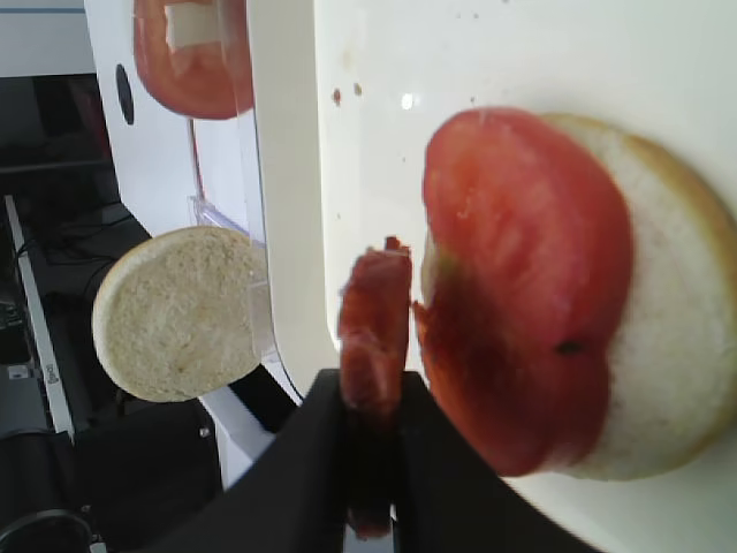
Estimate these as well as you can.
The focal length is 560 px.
**Question:** Locate a tomato slice with one point.
**Answer:** (524, 278)

**Question:** Does the photo show a cream tray? (yes/no)
**Answer:** Yes

**Question:** How far apart, point to point, are the spot at (386, 483) and the spot at (50, 439), in m? Just the number.
**Answer:** 0.380

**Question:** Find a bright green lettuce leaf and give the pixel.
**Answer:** Not in this picture

